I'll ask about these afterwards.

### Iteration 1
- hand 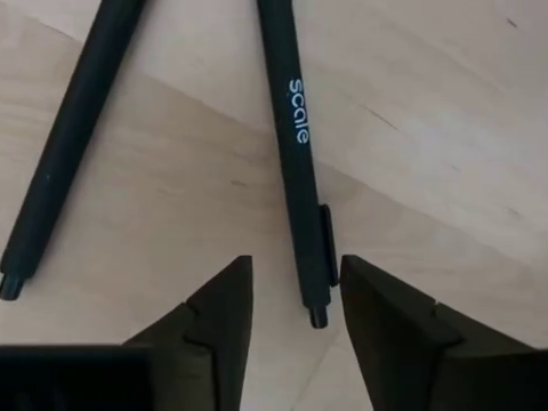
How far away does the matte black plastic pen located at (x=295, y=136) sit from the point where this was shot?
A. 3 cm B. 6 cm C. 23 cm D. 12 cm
D.
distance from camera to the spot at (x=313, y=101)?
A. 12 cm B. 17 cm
A.
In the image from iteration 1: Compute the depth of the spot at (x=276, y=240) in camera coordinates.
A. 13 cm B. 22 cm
A.

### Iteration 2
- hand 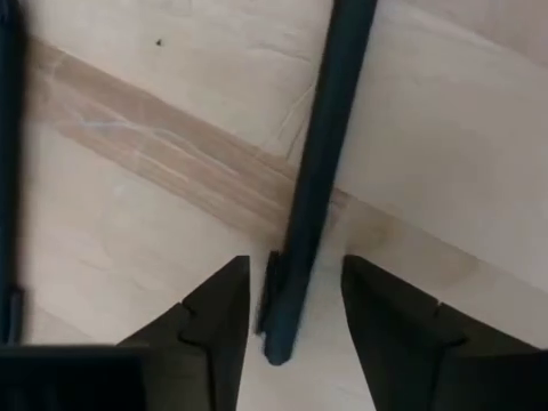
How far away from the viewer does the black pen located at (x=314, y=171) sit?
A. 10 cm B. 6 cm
A.
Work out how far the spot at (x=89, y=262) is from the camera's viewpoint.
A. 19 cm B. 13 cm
B.
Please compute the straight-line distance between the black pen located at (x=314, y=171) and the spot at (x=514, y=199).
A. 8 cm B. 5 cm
B.
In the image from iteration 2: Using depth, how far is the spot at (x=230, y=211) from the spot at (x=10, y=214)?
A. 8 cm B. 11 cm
A.
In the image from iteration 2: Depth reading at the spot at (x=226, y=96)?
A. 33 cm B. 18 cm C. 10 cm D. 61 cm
C.
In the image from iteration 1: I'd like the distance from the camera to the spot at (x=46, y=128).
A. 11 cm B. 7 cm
A.
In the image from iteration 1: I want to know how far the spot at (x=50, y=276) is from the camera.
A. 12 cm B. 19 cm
A.
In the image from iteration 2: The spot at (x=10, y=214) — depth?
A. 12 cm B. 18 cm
A.
